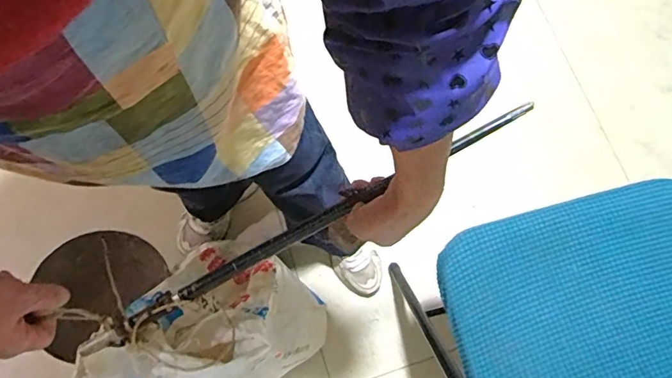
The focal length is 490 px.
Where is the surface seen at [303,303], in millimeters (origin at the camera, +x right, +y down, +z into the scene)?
(-61, 215, 923)

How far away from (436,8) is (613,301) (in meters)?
0.596

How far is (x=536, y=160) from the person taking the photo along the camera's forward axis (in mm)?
1164

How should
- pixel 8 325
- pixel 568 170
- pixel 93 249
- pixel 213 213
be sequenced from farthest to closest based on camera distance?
1. pixel 568 170
2. pixel 213 213
3. pixel 93 249
4. pixel 8 325

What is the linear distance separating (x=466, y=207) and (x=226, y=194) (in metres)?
0.534

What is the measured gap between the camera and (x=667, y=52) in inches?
47.98

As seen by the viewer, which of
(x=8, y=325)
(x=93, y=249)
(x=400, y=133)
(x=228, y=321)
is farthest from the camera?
(x=93, y=249)

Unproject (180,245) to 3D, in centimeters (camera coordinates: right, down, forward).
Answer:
(-33.4, 12.1, 105.8)

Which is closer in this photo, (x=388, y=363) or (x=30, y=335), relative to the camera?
(x=30, y=335)

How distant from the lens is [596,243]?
0.676 m

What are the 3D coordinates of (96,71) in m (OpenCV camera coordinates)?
(-0.145, -0.071, 0.298)

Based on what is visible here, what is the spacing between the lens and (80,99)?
31.2cm

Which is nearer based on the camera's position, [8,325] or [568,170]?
[8,325]

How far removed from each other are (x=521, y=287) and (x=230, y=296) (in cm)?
45.0

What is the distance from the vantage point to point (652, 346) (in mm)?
660

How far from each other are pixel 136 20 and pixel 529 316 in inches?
23.61

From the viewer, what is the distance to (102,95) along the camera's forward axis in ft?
1.057

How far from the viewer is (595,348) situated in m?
0.663

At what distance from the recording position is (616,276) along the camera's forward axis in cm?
67.7

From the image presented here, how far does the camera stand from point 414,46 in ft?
0.846

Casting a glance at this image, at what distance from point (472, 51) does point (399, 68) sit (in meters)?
0.041

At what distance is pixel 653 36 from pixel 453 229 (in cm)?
72.8

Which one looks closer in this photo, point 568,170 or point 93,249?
point 93,249
